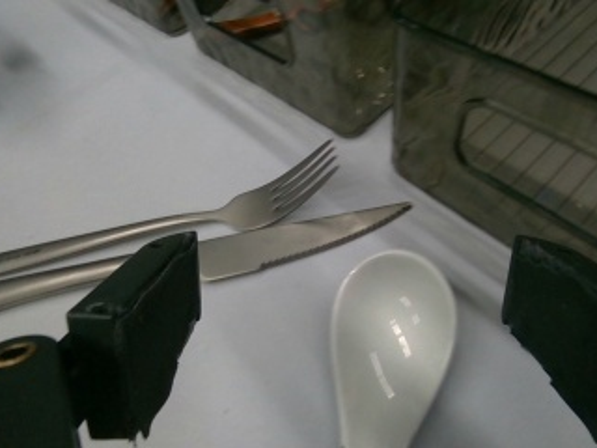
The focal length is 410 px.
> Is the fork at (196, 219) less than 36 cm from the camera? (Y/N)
Y
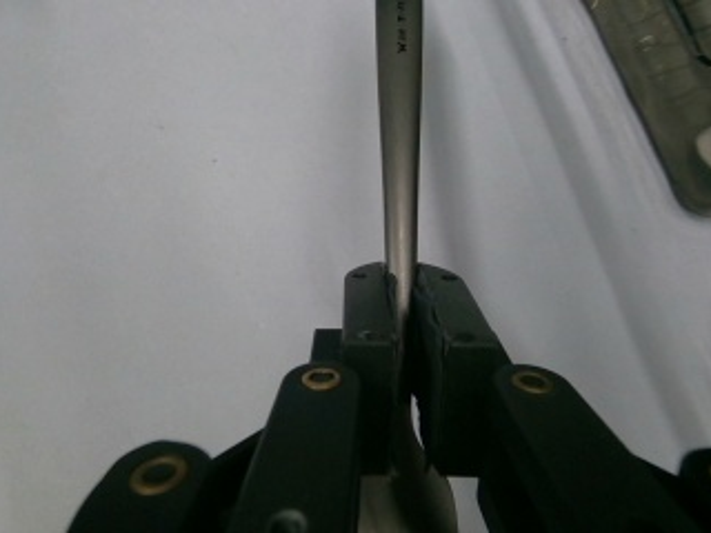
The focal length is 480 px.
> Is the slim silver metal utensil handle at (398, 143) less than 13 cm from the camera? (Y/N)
Y
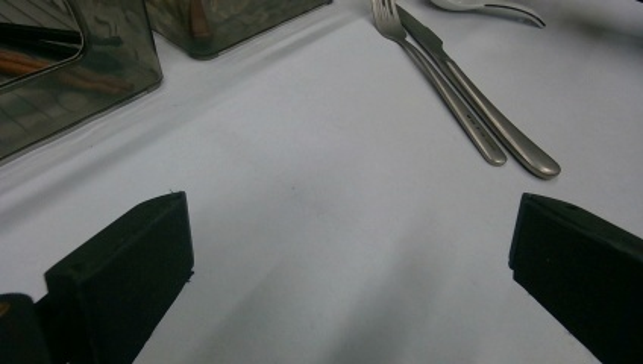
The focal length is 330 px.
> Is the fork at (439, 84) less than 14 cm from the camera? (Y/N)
N
